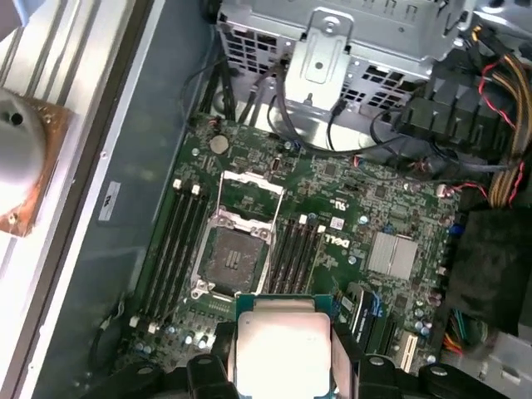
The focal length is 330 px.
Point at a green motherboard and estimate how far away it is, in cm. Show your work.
Location: (357, 229)
Edges: (152, 238), (432, 315)
Size in the image = √((432 - 152)² + (315 - 238)²) = 290 px
Physical size ≈ 30.7 cm
Depth = focal length · physical size / size in the image = 330 · 30.7 / 290 = 34.9 cm
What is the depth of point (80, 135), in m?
0.386
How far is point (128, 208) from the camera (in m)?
0.283
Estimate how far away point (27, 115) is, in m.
0.360
